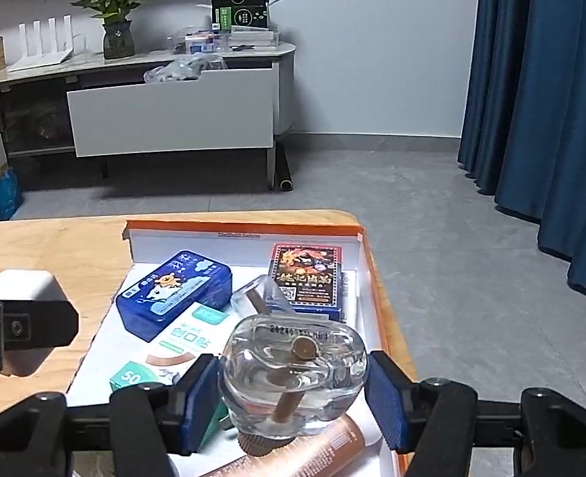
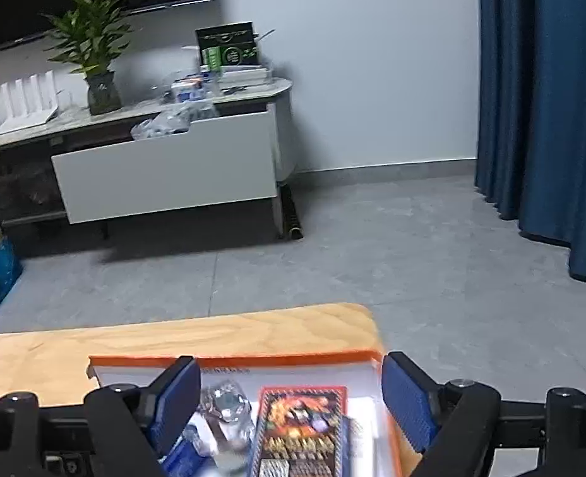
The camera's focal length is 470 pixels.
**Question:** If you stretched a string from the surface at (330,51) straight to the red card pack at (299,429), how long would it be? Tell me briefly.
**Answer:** About 1.46 meters apart.

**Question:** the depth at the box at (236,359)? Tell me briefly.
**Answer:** Roughly 0.33 meters from the viewpoint.

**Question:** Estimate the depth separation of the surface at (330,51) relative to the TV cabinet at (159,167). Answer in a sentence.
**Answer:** The surface at (330,51) is farther by 0.33 meters.

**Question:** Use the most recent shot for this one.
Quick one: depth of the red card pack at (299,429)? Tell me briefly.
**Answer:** Close to 0.27 meters.

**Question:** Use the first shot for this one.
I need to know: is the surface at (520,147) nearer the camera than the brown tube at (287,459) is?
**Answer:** no

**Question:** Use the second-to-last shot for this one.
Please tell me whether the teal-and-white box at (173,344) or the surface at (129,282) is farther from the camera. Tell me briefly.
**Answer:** The surface at (129,282), by depth.

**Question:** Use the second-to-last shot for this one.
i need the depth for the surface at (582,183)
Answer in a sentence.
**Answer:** The depth is 1.06 meters.

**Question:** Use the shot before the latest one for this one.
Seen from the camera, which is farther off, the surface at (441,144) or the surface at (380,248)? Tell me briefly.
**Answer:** The surface at (441,144), I'd say.

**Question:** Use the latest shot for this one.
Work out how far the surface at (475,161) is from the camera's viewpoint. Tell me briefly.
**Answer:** Roughly 1.70 meters from the viewpoint.

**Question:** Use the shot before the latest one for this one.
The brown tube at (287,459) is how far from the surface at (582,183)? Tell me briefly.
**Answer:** Around 1.15 meters, point to point.

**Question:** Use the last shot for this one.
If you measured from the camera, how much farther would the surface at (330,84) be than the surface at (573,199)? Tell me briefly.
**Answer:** 0.41 meters, approximately.

